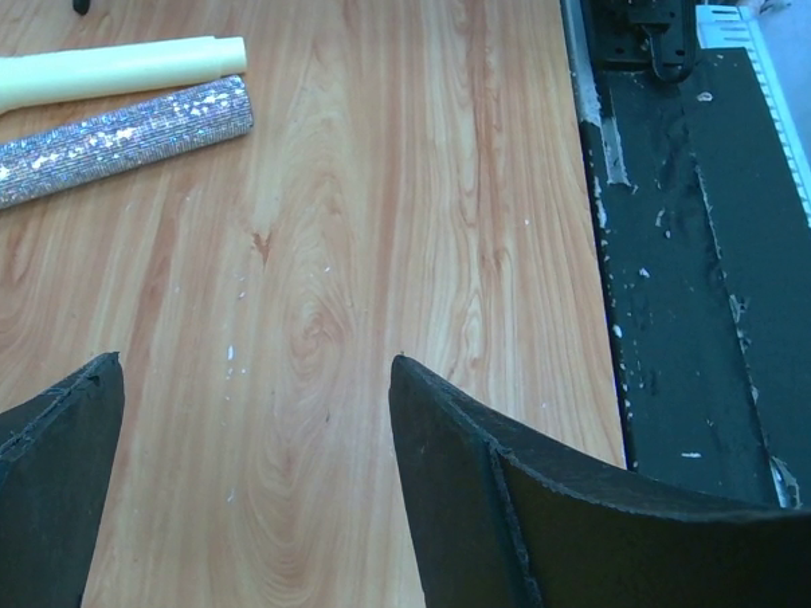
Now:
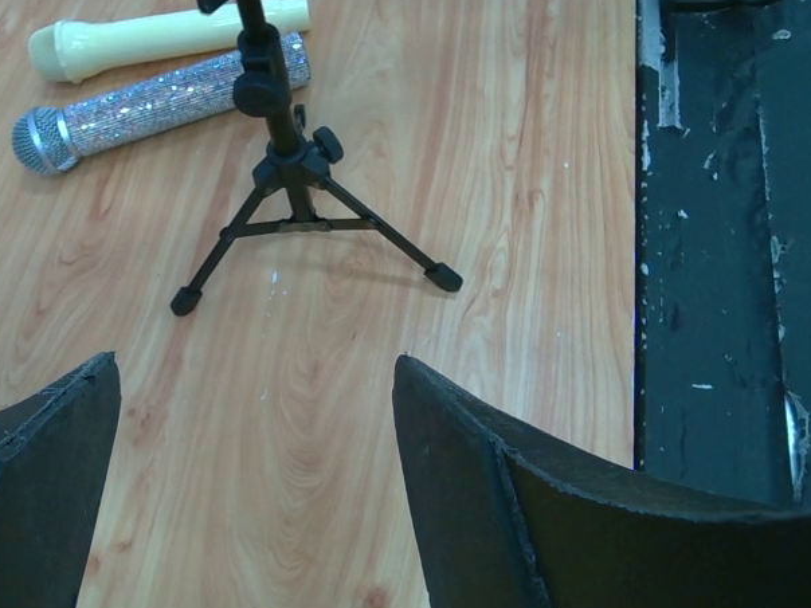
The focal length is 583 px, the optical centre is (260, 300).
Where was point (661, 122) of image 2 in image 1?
[610, 179]
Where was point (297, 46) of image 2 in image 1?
[239, 91]
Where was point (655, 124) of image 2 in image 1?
[605, 180]
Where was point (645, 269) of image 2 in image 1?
[618, 331]
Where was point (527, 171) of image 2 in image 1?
[489, 228]
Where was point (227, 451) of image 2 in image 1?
[193, 570]
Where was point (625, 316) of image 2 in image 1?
[605, 382]
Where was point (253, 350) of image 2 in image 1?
[213, 442]
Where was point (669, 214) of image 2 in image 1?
[632, 272]
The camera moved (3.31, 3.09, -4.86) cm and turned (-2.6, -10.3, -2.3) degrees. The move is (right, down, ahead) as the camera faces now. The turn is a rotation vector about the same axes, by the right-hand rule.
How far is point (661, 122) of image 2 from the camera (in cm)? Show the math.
Match in image 1: (610, 179)
Lens distortion: small
With the camera's turn undone = (610, 179) rotated by (2.6, 10.3, 2.3) degrees = (783, 150)
Disparity in x = 783 - 661 = 122 px
Pixels from centre = 783 - 260 = 523 px
Depth = (focal length × move right - pixels from centre × move ahead) / disparity = (583 × 3.31 - 523 × (-4.86)) / 122 = (1929.73 - (-2541.78)) / 122 = 4471.51 / 122 = 36.7 cm
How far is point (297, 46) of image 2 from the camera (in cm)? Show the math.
Match in image 1: (239, 91)
Lens distortion: small
With the camera's turn undone = (239, 91) rotated by (2.6, 10.3, 2.3) degrees = (354, 59)
Disparity in x = 354 - 297 = 57 px
Pixels from centre = 354 - 260 = 94 px
Depth = (focal length × move right - pixels from centre × move ahead) / disparity = (583 × 3.31 - 94 × (-4.86)) / 57 = (1929.73 - (-456.84)) / 57 = 2386.57 / 57 = 41.9 cm
